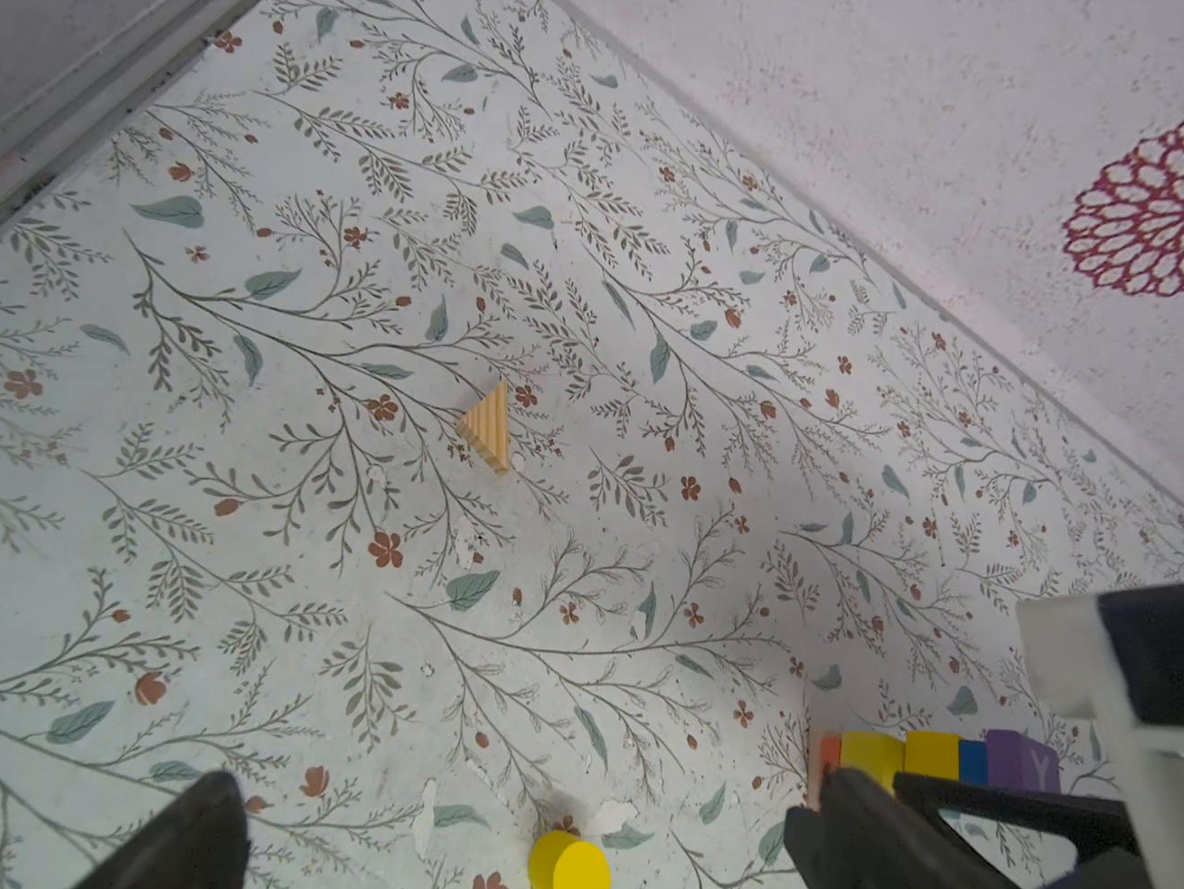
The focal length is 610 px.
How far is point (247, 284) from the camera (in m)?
0.34
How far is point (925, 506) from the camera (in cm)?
50.7
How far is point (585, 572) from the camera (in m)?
0.37
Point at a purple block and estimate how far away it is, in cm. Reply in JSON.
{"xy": [1020, 762], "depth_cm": 28.7}
